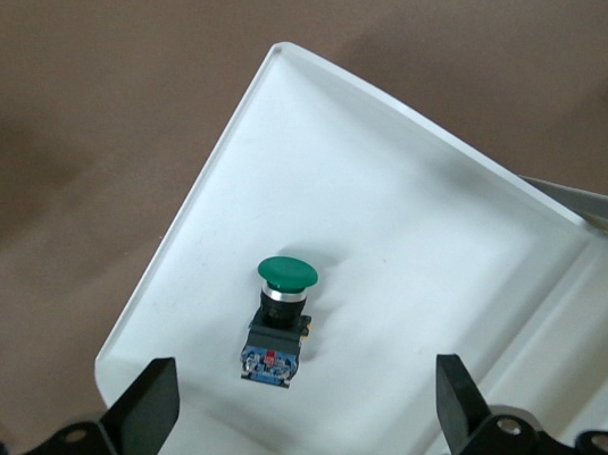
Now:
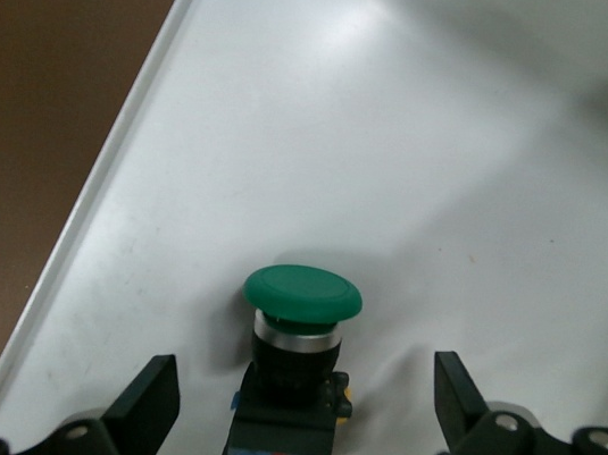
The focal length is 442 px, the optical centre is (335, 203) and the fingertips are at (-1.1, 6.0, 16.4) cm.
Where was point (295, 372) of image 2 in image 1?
[281, 311]
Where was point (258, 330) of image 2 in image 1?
[264, 289]
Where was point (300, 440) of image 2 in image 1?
[282, 345]
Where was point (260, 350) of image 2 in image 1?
[264, 298]
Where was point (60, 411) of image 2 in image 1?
[159, 324]
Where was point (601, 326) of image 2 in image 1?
[463, 298]
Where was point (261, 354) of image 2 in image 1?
[264, 301]
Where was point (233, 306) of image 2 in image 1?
[252, 276]
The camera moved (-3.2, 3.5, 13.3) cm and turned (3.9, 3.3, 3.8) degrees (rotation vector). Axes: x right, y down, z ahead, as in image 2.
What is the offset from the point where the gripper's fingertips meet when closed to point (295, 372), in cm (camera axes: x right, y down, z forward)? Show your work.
Match in image 1: (281, 311)
Lens distortion: small, but there's too little parallax to triangulate reliably
Depth by eye ≈ 14.8 cm
Right of the camera = (x - centre x) * depth / focal length = (295 - 335) * 14.8 / 442 = -1.3 cm
Down from the camera = (y - centre y) * depth / focal length = (372 - 203) * 14.8 / 442 = 5.7 cm
From the fingertips = (right, down, depth) - fingertips = (-1.3, 5.7, 14.8) - (-1.1, 6.0, 16.4) = (-0.2, -0.3, -1.6) cm
Would the fingertips close on that exact spot? yes
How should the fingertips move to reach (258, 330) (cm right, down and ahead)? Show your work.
Match in image 1: (264, 289)
Lens distortion: small, but there's too little parallax to triangulate reliably
Depth by eye ≈ 15.1 cm
Right of the camera = (x - centre x) * depth / focal length = (258 - 335) * 15.1 / 442 = -2.6 cm
Down from the camera = (y - centre y) * depth / focal length = (330 - 203) * 15.1 / 442 = 4.3 cm
From the fingertips = (right, down, depth) - fingertips = (-2.6, 4.3, 15.1) - (-1.1, 6.0, 16.4) = (-1.5, -1.7, -1.3) cm
Would the fingertips close on that exact spot? maybe
